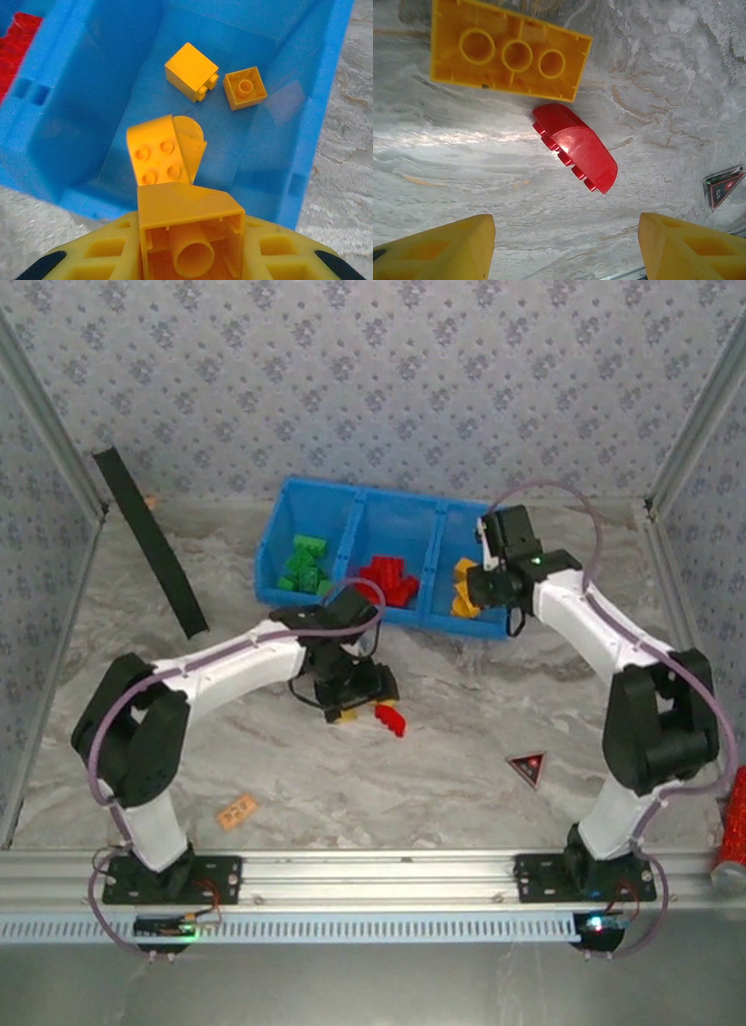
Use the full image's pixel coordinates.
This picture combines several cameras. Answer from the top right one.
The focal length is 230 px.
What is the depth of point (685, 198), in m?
0.265
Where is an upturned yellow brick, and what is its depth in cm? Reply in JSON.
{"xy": [507, 52], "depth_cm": 9.8}
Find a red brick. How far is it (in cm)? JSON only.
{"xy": [574, 146], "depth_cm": 12.1}
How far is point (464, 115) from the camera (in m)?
0.121
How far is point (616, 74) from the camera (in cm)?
14.6
